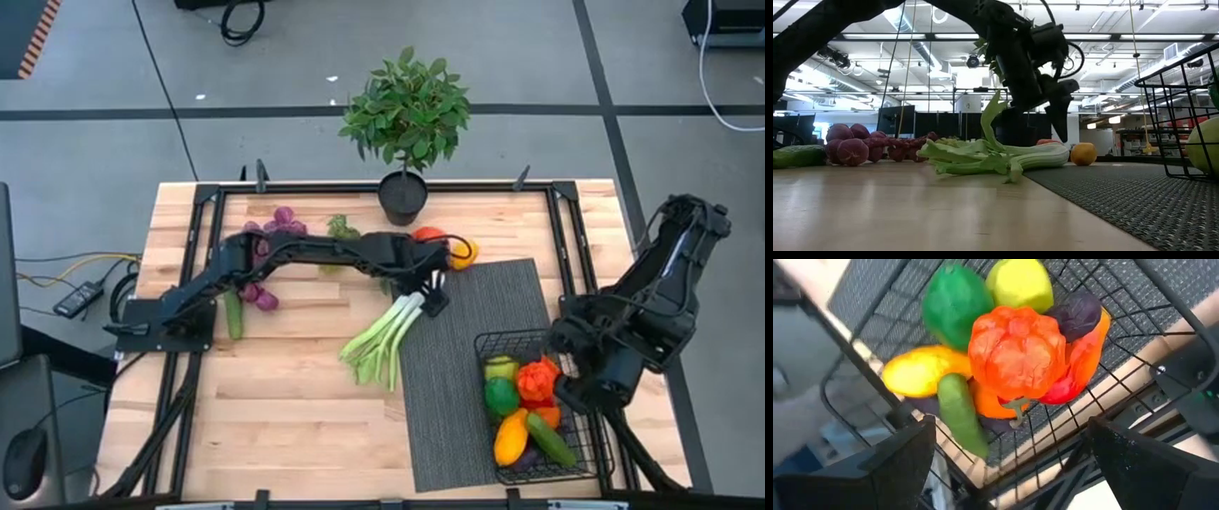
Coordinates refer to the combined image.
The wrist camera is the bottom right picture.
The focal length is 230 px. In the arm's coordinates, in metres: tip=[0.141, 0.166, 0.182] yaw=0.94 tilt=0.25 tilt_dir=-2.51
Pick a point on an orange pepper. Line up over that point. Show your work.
Orange pepper: pixel (1016, 342)
Spot straight below the gripper: (1028, 387)
Gap right in the image: about -0.011 m
Gap up in the image: about 0.033 m
Image right, in the arm's axes = (cos(yaw), sin(yaw)) = (cos(0.94), sin(0.94)) = (0.590, 0.808)
Image up, in the arm's axes = (-sin(yaw), cos(yaw)) = (-0.808, 0.590)
Move = gap right * image right + gap up * image up = -0.011 * (0.590, 0.808) + 0.033 * (-0.808, 0.590) = (-0.033, 0.011) m
Goal = tip + move = (0.141, 0.166) + (-0.033, 0.011) = (0.108, 0.177) m
Length of the move = sqrt((-0.033)^2 + 0.011^2) = 0.035 m
Lined up to begin with (within 0.02 m)? 0.035 >= 0.02, so no
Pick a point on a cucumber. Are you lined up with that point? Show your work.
Cucumber: pixel (961, 415)
Spot straight below the gripper: (1028, 387)
Gap right in the image: about -0.069 m
Gap up in the image: about -0.046 m
Image right, in the arm's axes = (cos(yaw), sin(yaw)) = (cos(0.94), sin(0.94)) = (0.590, 0.808)
Image up, in the arm's axes = (-sin(yaw), cos(yaw)) = (-0.808, 0.590)
Move = gap right * image right + gap up * image up = -0.069 * (0.590, 0.808) + (-0.046) * (-0.808, 0.590) = (-0.004, -0.083) m
Goal = tip + move = (0.141, 0.166) + (-0.004, -0.083) = (0.137, 0.083) m
Length of the move = sqrt((-0.004)^2 + (-0.083)^2) = 0.083 m
Lined up (within 0.02 m)? 0.083 >= 0.02, so no
